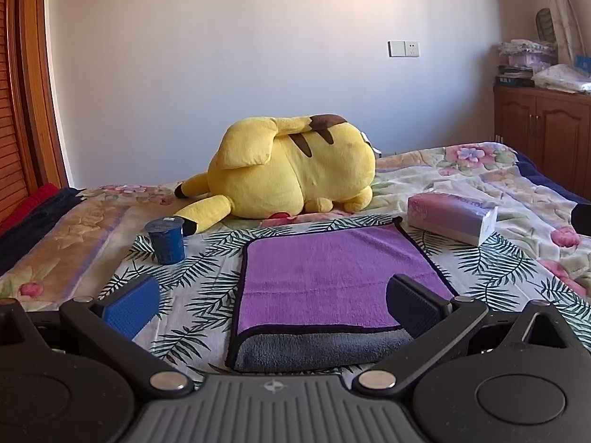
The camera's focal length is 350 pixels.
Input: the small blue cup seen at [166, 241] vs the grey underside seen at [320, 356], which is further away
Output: the small blue cup
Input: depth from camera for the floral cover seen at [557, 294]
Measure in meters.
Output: around 0.349 m
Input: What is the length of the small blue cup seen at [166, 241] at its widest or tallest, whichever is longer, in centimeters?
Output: around 7.8 cm
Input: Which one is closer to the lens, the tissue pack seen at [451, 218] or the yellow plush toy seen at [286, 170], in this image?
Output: the tissue pack
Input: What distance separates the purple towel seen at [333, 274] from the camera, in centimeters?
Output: around 48.5 cm
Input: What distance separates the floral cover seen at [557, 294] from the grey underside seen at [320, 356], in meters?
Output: around 0.338 m
